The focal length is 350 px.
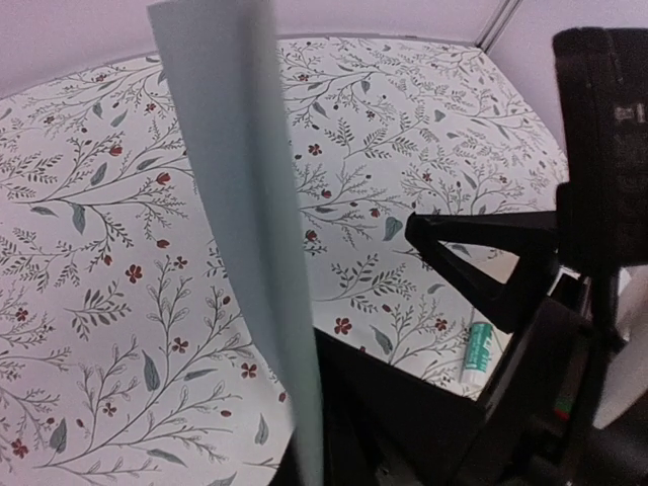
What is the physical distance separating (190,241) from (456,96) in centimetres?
46.5

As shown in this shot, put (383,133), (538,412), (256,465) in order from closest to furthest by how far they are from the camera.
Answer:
1. (538,412)
2. (256,465)
3. (383,133)

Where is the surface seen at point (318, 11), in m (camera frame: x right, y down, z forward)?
(-0.004, -0.370, 0.480)

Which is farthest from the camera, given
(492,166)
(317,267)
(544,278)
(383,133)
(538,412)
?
(492,166)

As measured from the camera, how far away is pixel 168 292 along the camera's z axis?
0.28 metres

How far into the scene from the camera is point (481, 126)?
1.612 feet

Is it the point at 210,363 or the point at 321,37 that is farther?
the point at 321,37

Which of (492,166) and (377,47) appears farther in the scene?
(377,47)

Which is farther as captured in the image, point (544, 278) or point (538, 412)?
point (544, 278)

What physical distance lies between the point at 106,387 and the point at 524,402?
29.8cm

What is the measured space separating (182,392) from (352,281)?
18.5 cm

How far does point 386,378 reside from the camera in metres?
0.08

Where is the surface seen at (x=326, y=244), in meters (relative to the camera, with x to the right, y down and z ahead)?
(0.005, 0.006, 0.340)

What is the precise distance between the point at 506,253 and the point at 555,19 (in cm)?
53.4

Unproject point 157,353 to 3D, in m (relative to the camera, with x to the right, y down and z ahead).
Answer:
(-0.138, 0.097, 0.260)

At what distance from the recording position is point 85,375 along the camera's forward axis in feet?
0.77

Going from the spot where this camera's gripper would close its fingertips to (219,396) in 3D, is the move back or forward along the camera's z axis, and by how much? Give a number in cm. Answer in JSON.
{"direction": "forward", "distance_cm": 16.4}

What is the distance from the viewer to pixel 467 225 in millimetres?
149

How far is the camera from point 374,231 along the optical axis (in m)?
0.36

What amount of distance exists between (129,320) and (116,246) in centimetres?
7.3

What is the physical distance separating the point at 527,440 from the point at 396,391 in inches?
1.41

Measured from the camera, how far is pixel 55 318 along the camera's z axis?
0.806 feet

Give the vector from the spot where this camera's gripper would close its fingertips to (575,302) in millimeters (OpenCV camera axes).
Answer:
(96, -28, 11)

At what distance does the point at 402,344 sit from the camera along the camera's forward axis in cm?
31.2

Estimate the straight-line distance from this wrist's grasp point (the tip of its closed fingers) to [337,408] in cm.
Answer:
1.3

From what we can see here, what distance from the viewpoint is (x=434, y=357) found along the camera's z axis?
313 mm

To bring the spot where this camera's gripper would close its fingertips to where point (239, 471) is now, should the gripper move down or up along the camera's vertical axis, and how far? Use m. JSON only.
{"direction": "down", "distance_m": 0.138}
